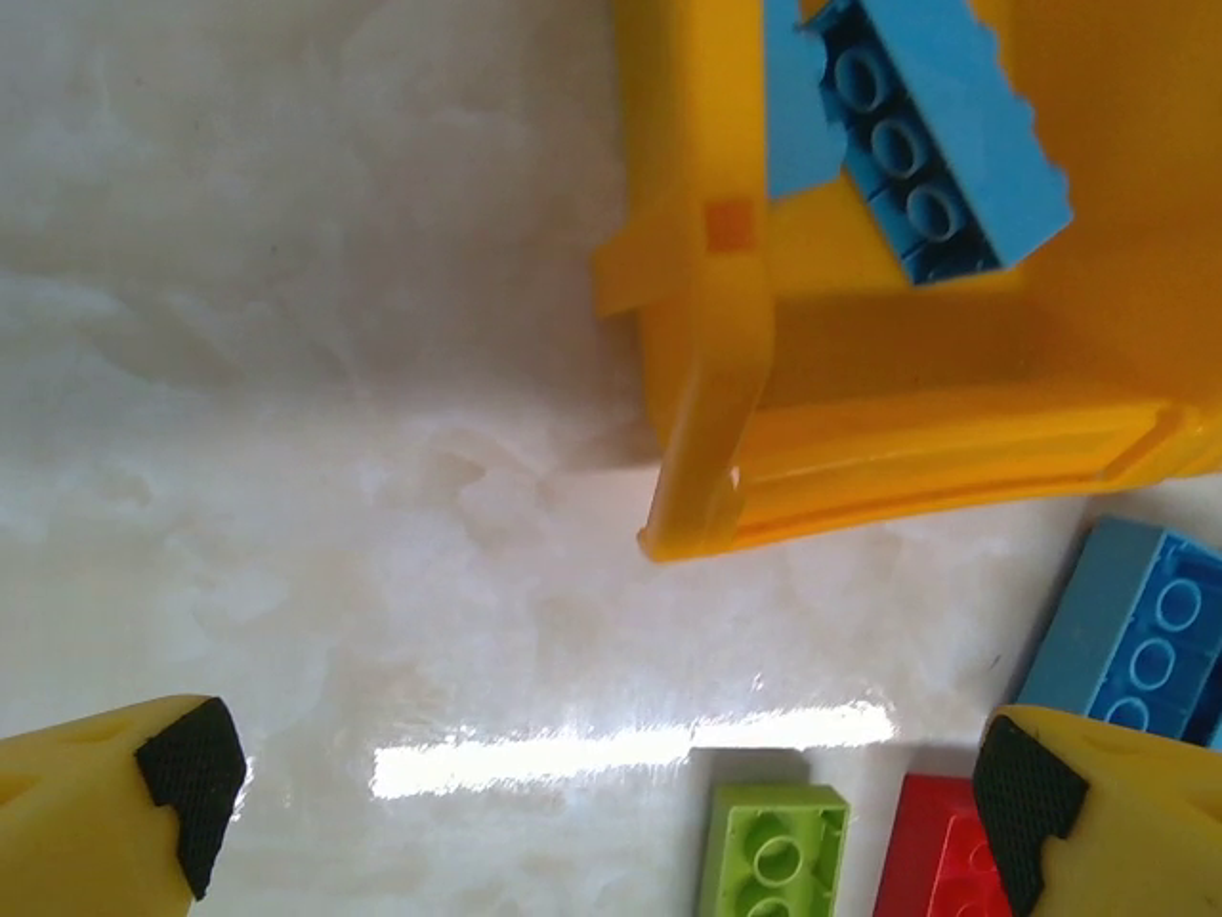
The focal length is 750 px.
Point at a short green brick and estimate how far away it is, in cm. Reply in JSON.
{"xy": [774, 849], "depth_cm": 18.6}
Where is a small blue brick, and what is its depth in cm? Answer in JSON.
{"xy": [804, 142], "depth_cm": 13.9}
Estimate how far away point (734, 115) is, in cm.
9.1
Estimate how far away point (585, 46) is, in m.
0.16
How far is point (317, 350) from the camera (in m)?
0.16
